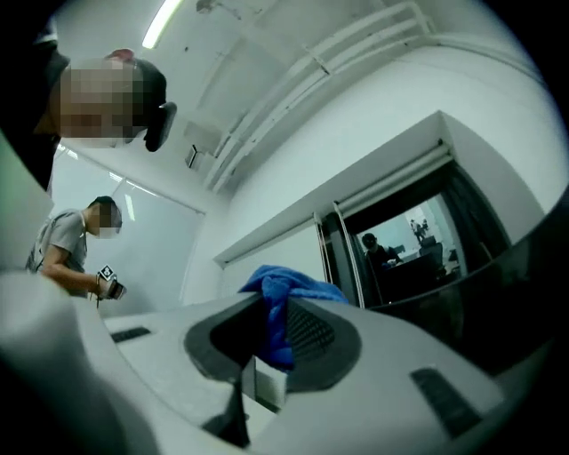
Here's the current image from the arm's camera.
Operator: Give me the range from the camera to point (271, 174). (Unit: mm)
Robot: 1196
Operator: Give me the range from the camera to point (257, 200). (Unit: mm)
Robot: 1182
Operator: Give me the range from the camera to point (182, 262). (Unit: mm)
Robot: 1268
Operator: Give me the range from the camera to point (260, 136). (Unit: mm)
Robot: 1270
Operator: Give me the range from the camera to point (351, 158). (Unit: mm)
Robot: 551
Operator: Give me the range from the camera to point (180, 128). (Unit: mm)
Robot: 1757
